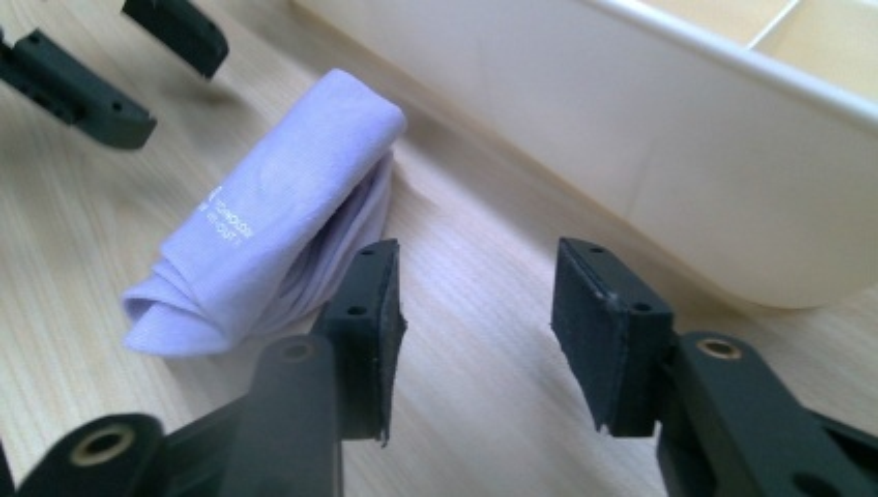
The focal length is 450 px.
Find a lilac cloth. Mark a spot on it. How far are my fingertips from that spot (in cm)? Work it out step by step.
Where the fingertips would meet: at (473, 282), depth ≈ 11.2 cm
Lilac cloth: at (259, 251), depth ≈ 13.0 cm
Forward = object depth − fingertip depth = 13.0 − 11.2 = 1.8 cm
Right of the fingertips ≈ -6.0 cm
Down from the fingertips ≈ -0.8 cm
Total distance = √(forward² + right² + down²) = √(1.8² + (-6.0)² + (-0.8)²) = 6.3 cm
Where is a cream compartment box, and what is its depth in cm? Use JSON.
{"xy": [663, 98], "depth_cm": 9.3}
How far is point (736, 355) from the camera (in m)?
0.066
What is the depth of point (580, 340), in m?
0.087
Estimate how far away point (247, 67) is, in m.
0.217
